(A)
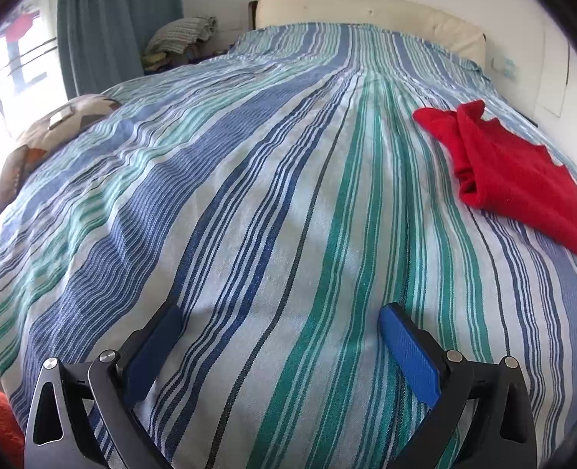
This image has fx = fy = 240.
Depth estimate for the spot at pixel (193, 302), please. approximately 3.7 inches
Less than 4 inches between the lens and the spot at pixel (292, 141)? nope
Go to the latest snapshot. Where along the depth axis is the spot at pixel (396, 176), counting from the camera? approximately 6.1 inches
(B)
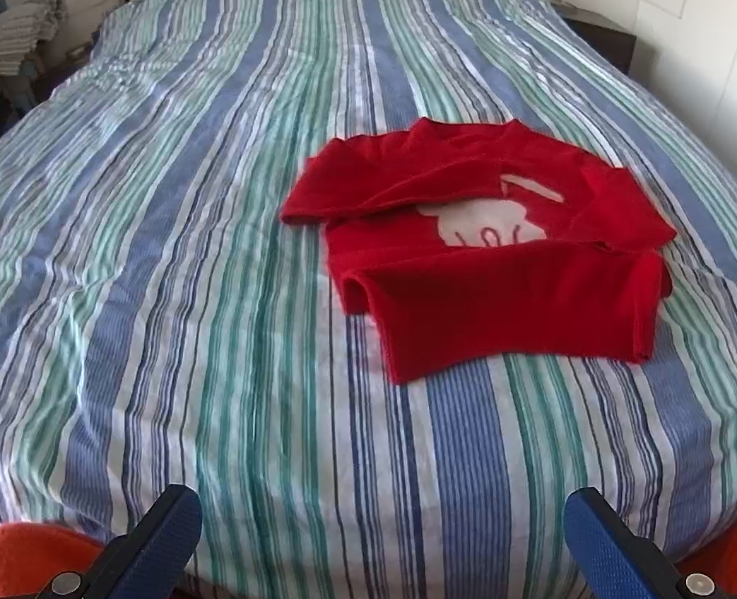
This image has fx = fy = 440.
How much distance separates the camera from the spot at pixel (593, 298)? approximately 14.4 inches
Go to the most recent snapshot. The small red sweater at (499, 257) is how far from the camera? approximately 14.7 inches
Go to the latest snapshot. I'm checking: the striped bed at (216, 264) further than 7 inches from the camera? yep
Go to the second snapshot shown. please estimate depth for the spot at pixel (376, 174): approximately 19.5 inches
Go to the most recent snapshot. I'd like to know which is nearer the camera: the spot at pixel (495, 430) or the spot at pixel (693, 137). the spot at pixel (495, 430)
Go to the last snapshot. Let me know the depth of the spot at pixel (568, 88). approximately 28.6 inches
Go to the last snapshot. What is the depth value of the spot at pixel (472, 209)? approximately 18.5 inches
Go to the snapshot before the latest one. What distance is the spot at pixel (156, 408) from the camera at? approximately 2.4 inches
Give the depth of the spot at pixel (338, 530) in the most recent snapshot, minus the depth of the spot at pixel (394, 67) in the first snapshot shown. -19.5 inches
